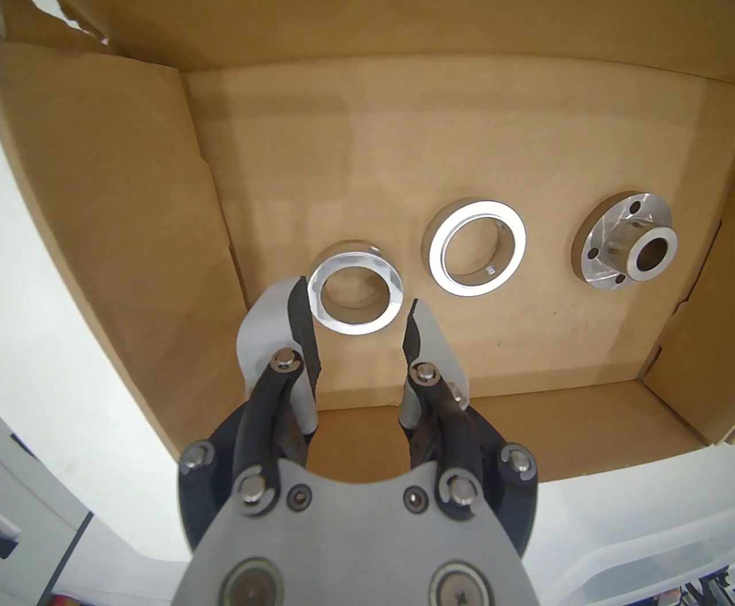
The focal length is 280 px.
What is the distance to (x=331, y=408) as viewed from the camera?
0.198 metres

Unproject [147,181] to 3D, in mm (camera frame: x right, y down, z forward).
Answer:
(-75, -45, 94)

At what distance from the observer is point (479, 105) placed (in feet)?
0.386

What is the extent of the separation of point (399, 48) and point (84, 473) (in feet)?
1.312

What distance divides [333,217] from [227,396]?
0.106 metres

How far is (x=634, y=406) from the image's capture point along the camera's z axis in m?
0.188

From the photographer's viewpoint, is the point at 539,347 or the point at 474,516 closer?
the point at 474,516

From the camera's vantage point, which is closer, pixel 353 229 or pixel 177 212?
pixel 177 212

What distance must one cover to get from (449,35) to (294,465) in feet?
0.501

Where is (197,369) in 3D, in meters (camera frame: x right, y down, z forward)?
(-0.072, 0.028, 0.122)

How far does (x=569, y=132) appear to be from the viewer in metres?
0.124

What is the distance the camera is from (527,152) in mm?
127

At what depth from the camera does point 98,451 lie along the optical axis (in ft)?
0.709

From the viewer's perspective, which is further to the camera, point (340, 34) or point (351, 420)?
point (351, 420)

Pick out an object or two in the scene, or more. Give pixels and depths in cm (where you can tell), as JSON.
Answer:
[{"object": "ring", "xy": [354, 300]}, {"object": "flanged hub", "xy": [626, 246], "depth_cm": 13.1}]

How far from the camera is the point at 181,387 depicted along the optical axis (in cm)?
11.4

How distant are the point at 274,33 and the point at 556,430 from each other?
260 millimetres

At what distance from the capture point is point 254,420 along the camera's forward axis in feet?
0.241
